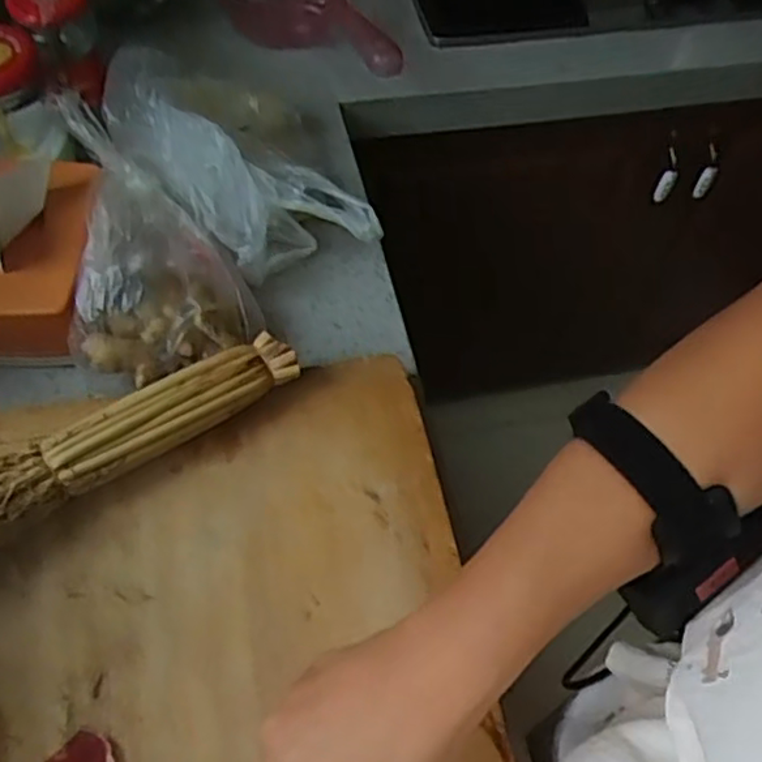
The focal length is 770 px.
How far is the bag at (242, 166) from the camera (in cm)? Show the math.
Edge pixels: (120, 48), (316, 249)
Real size ≈ 24.7 cm
Apparent size = √((316 − 120)² + (249 − 48)²) = 281 px
Depth = focal length × real size / apparent size = 770 × 24.7 / 281 = 67.7 cm
